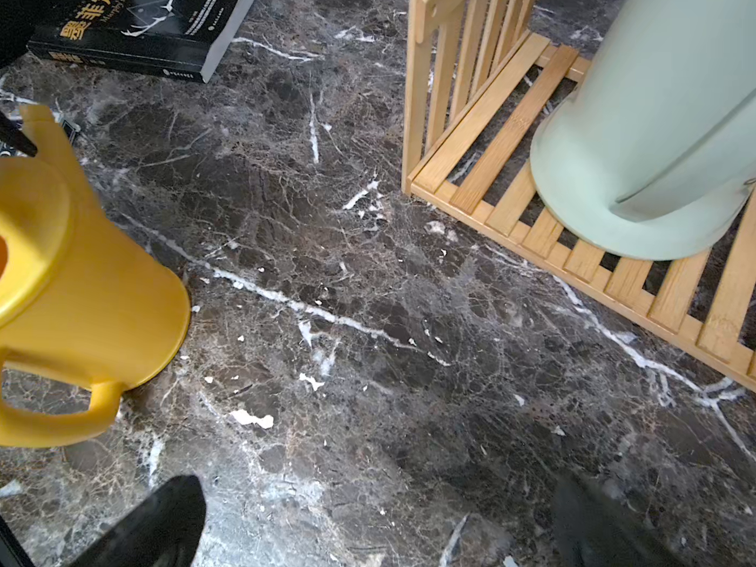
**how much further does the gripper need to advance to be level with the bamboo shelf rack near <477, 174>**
23.5 cm

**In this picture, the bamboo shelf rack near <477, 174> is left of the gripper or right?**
right

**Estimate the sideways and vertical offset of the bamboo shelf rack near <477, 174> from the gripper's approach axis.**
8.1 cm to the right, then 3.0 cm up

